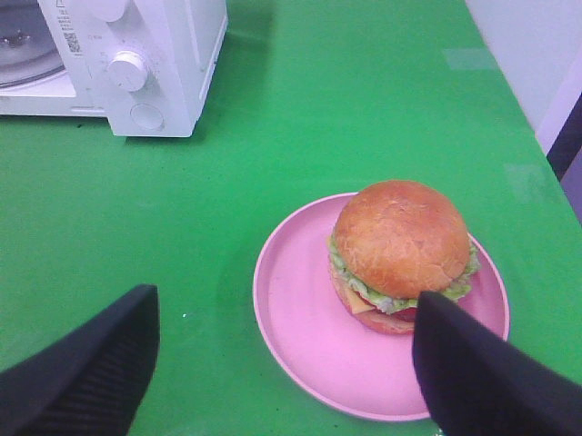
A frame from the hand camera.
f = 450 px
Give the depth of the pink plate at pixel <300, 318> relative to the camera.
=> 35.9 cm
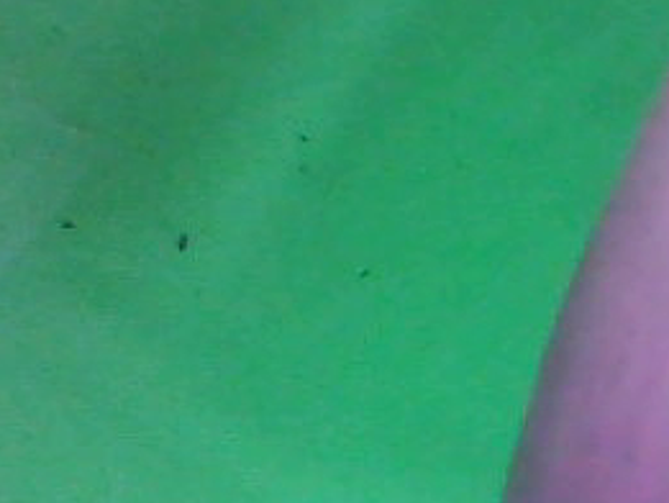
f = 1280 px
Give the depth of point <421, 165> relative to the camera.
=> 27.7 cm
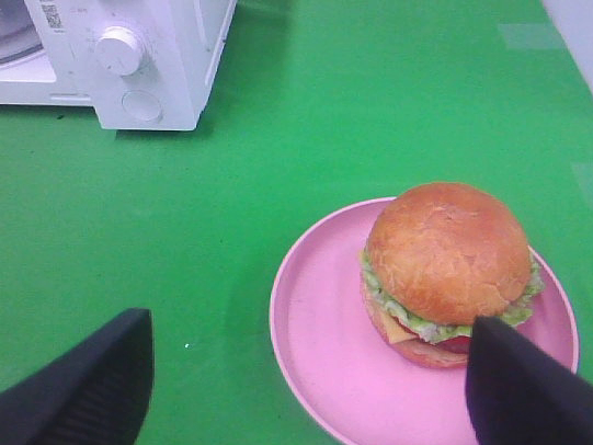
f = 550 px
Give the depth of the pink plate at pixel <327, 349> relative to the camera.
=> 36.1 cm
